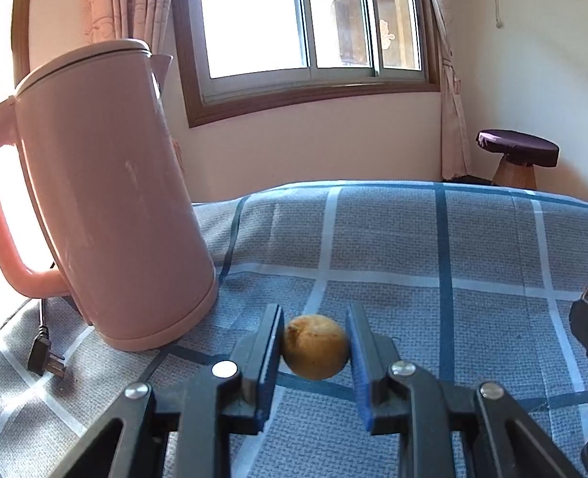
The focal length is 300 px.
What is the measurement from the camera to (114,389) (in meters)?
0.173

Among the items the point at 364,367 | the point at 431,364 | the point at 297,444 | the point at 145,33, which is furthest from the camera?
the point at 145,33

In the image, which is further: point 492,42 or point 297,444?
point 492,42

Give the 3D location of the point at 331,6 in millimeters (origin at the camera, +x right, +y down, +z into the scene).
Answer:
(166, -1187, 1157)

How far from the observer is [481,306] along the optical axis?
0.193m

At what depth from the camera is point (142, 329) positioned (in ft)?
0.671

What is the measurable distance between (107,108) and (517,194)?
1.171 ft

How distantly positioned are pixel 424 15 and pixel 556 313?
2.253 metres

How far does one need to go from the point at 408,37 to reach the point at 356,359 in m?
2.258

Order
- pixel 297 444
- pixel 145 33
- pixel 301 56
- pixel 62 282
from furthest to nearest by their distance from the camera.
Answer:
pixel 301 56 → pixel 145 33 → pixel 62 282 → pixel 297 444

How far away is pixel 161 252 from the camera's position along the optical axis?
0.209m

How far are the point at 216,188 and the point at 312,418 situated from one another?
965mm

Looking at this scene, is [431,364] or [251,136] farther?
[251,136]

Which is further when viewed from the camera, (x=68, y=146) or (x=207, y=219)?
(x=207, y=219)

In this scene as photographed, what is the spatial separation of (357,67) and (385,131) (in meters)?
0.407

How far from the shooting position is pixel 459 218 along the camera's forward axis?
0.780 ft

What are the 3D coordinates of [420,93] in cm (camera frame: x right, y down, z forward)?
(82.5, -97.2, 167.0)

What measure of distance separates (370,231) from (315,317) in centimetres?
16.4

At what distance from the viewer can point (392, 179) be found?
67.46 inches

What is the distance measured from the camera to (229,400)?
72 mm

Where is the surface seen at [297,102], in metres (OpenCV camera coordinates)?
(0.010, -0.557, 1.121)

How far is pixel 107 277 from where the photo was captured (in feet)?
0.609

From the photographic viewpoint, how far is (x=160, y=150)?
0.201 m
